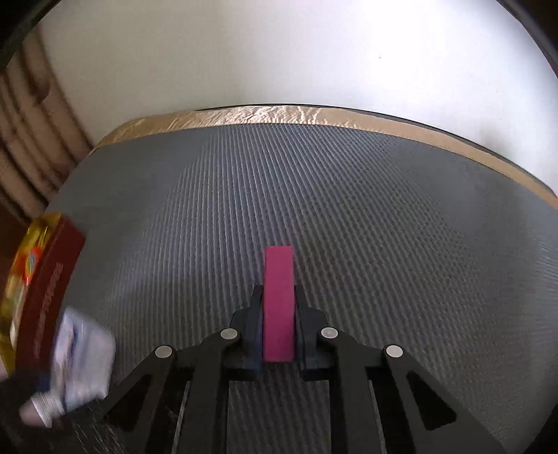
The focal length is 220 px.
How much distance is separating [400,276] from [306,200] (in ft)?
0.367

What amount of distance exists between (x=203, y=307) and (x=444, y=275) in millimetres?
206

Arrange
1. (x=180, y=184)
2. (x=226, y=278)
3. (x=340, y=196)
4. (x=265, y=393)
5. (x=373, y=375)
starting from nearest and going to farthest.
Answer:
(x=373, y=375) → (x=265, y=393) → (x=226, y=278) → (x=340, y=196) → (x=180, y=184)

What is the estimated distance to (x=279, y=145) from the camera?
0.261m

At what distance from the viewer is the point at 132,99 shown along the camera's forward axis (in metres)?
0.349

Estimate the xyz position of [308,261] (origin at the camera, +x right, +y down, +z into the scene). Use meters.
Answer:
(0.026, 0.022, 0.168)

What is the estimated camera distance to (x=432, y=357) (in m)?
0.106

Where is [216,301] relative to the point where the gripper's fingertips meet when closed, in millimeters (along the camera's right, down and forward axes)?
(-48, 17, 29)

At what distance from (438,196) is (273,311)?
0.217 m

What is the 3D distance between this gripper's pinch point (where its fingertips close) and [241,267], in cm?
5.2

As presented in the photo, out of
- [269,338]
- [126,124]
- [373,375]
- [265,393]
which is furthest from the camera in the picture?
[126,124]

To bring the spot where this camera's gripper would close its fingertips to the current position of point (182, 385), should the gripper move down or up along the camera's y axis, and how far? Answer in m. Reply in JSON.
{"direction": "down", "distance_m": 0.021}

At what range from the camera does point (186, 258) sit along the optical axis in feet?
0.595

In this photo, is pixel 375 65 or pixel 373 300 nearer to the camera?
pixel 373 300

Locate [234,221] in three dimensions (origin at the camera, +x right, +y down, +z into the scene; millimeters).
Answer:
(-39, -11, 198)

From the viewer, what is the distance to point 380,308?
137mm

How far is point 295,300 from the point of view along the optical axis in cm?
10.3

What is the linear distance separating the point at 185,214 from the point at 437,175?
301mm

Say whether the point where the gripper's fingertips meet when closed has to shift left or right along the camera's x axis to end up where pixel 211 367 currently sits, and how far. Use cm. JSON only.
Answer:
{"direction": "left", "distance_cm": 2.2}

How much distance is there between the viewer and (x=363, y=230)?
0.176 meters

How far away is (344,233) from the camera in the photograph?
0.580 ft

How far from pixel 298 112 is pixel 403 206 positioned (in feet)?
0.735

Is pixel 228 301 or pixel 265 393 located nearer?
pixel 265 393

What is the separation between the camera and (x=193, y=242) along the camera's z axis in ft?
0.623

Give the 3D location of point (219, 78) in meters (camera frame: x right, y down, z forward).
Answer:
(-0.101, -0.279, 0.298)

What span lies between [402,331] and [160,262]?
0.218 m

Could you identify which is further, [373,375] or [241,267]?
[241,267]
